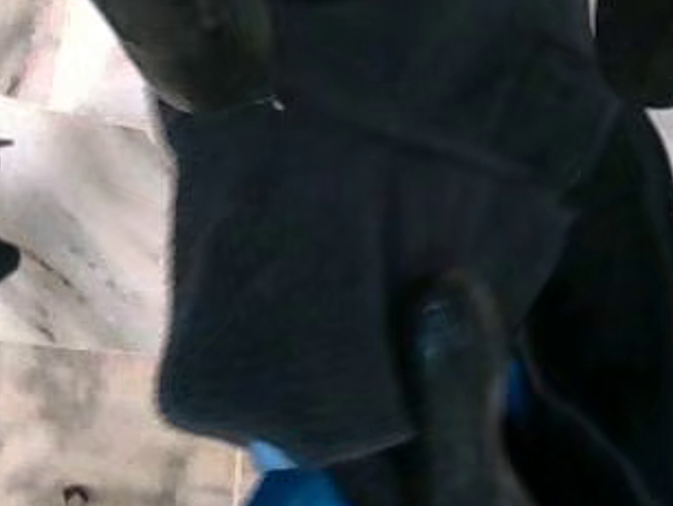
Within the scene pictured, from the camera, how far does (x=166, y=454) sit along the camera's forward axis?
1.184 meters

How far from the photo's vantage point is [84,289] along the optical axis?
1069 millimetres

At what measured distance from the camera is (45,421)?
1196mm

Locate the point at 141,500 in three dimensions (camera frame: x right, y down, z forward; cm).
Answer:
(-26.1, 33.0, 123.9)

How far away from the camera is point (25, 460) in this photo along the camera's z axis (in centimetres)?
124.5

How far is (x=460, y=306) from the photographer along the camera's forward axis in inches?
5.65

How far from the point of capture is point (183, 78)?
3.46 inches

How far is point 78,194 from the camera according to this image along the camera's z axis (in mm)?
993

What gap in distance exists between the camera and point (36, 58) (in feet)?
2.992

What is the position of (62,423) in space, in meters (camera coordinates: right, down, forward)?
(-0.356, 0.219, 1.192)

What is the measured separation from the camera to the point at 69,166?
38.37 inches

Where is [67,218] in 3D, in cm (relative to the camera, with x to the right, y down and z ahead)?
(-30.4, -4.1, 101.3)

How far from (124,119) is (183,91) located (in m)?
0.874
